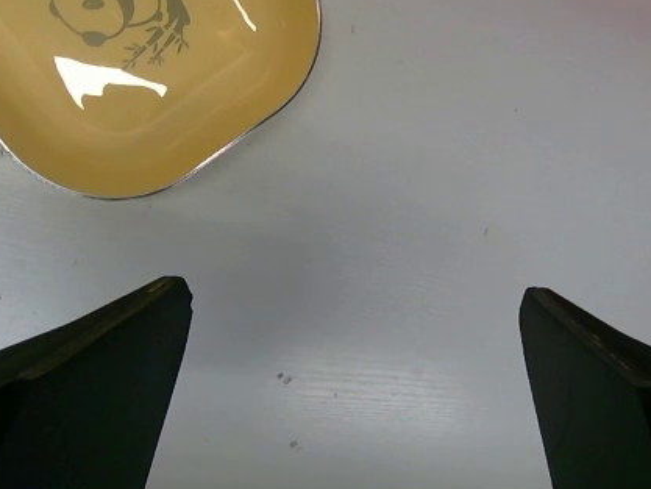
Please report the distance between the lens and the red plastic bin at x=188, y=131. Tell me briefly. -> I can't tell, because I don't see any red plastic bin.
